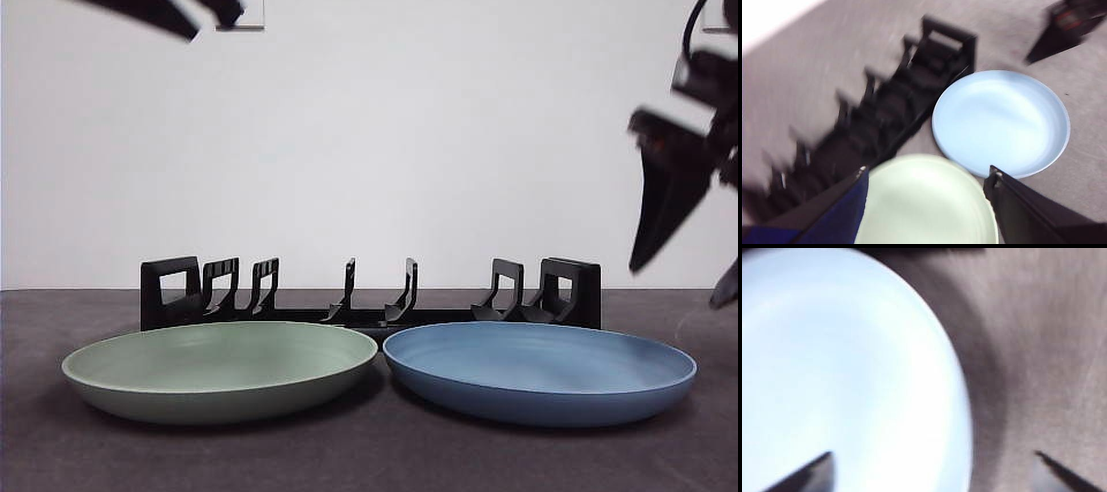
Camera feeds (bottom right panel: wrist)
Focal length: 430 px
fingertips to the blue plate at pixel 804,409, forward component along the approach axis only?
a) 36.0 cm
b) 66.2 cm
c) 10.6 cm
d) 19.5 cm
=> c
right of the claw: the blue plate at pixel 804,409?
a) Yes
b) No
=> b
